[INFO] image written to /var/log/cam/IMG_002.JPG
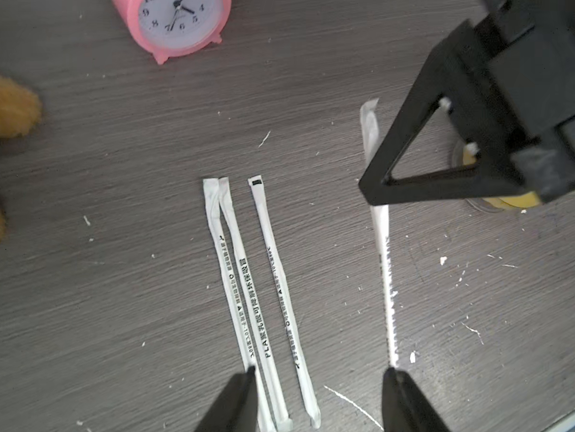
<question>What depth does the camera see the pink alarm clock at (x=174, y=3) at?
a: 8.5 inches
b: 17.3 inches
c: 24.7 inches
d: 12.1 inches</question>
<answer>d</answer>
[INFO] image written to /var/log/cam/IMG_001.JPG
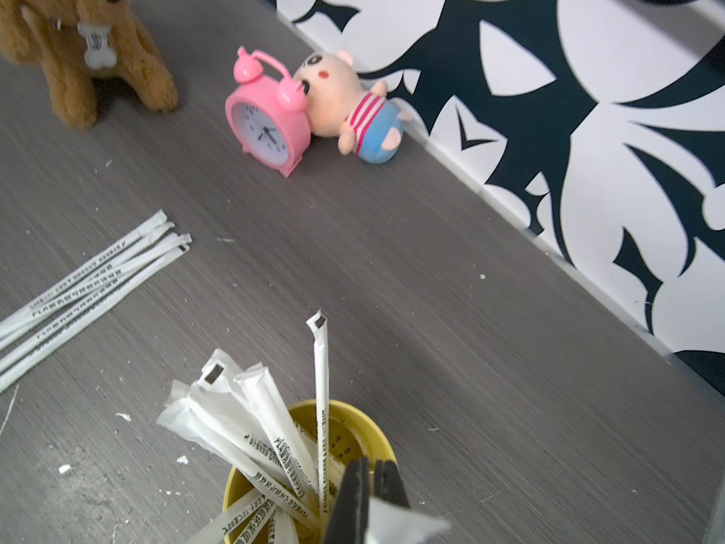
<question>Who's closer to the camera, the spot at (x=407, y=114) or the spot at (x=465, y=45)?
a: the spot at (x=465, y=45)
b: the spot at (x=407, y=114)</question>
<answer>a</answer>
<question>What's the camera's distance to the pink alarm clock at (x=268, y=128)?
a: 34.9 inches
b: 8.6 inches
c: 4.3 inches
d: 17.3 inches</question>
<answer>d</answer>
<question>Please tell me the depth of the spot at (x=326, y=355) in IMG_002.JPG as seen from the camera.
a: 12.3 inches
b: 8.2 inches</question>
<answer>a</answer>
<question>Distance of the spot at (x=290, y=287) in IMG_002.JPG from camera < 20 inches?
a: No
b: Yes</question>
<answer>b</answer>
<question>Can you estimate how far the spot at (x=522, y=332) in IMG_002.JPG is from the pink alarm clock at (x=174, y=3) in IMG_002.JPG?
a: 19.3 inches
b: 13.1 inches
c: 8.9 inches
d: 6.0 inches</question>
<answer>a</answer>
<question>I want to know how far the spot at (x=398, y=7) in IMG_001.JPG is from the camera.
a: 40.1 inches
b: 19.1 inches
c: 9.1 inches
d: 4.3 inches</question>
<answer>b</answer>
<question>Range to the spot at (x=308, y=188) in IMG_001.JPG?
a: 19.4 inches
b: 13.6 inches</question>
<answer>a</answer>
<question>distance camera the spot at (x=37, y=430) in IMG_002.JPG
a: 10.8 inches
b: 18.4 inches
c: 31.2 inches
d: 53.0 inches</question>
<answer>a</answer>
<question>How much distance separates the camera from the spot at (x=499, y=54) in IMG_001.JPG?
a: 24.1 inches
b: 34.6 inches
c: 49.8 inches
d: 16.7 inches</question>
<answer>d</answer>
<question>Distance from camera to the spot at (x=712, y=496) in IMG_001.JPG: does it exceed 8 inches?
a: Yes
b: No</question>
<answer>a</answer>
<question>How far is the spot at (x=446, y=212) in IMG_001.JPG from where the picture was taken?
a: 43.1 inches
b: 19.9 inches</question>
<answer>b</answer>
